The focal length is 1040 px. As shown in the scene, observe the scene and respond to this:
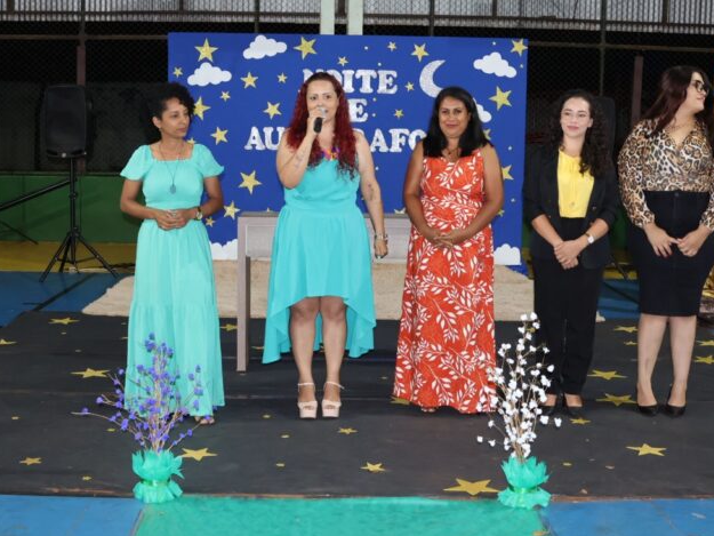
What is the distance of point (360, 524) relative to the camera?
3437 millimetres

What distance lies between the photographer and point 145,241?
14.4 ft

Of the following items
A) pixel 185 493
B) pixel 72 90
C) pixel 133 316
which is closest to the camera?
pixel 185 493

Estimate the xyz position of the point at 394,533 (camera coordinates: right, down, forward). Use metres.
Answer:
(0.12, 0.84, 3.37)

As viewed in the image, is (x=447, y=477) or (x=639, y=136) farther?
(x=639, y=136)

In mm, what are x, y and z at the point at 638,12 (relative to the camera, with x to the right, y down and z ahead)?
(2998, -2730, 11068)

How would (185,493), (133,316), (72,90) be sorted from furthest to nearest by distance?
(72,90) → (133,316) → (185,493)

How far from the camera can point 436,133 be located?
4.62 meters

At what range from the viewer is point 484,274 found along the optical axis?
4.68m

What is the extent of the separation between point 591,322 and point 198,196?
6.03 ft

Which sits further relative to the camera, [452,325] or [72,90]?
[72,90]

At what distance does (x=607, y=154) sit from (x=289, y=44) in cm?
325

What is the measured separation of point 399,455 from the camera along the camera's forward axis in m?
4.16

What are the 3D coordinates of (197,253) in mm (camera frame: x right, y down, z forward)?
(-681, -64, 4432)

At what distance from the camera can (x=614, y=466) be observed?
13.3 feet

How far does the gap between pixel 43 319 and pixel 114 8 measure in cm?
519

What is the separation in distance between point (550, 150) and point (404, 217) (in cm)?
92

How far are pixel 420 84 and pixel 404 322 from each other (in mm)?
3074

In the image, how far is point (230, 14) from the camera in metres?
10.8

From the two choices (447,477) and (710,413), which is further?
(710,413)

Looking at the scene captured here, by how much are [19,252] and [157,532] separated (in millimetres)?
7922

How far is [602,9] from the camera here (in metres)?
10.8

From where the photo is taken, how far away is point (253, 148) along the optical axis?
7.31m
